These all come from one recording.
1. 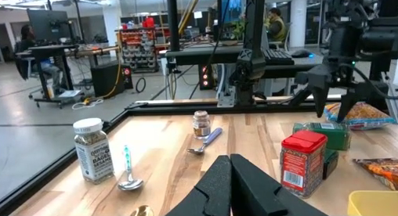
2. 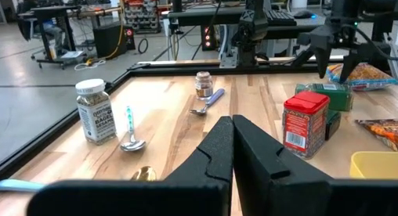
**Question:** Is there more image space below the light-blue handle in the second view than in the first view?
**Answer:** yes

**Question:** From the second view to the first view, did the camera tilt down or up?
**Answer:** up

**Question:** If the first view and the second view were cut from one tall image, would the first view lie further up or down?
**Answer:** up

